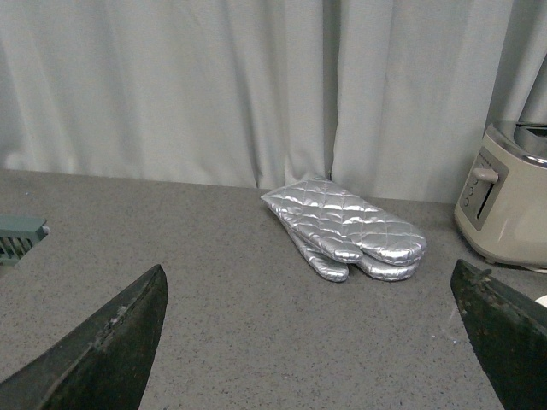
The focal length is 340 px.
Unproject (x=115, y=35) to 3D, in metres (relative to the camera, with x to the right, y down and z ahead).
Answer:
(-0.267, -0.296, 0.573)

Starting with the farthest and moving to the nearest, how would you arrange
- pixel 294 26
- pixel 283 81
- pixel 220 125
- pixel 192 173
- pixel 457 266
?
1. pixel 192 173
2. pixel 220 125
3. pixel 283 81
4. pixel 294 26
5. pixel 457 266

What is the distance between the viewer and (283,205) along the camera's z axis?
0.585m

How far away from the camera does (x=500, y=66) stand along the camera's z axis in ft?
1.789

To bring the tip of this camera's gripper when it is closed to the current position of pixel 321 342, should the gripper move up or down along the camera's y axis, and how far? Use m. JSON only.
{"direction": "down", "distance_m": 0.139}

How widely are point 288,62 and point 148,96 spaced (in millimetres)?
266

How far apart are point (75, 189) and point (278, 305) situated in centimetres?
50.4

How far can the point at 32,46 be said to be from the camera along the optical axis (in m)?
0.590

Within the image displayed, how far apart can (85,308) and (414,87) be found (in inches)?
23.45

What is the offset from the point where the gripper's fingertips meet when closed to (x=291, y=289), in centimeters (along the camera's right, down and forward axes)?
(1.4, 9.3, 37.5)

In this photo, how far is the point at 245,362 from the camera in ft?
1.246

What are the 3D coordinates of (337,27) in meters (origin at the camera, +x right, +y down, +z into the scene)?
(0.101, -0.288, 0.535)

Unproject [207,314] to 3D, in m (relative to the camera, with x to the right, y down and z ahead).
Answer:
(-0.084, 0.133, 0.434)

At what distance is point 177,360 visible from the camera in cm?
38.0

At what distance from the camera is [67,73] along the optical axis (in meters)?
0.610

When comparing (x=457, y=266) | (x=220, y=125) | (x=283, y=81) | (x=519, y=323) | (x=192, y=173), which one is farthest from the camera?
(x=192, y=173)

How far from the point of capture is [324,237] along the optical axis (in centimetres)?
50.7

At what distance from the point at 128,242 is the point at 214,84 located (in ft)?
1.004

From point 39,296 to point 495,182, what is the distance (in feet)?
2.129

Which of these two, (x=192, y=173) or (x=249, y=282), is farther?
(x=192, y=173)

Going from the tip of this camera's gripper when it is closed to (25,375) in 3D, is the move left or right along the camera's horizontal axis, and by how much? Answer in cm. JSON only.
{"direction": "left", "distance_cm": 5.5}

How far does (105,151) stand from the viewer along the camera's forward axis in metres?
0.700

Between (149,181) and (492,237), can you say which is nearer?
(492,237)

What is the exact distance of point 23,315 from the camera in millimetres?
425

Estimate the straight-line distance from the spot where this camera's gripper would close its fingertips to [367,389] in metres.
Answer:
0.320

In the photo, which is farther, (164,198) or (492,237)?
(164,198)

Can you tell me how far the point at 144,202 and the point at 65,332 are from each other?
0.298 m
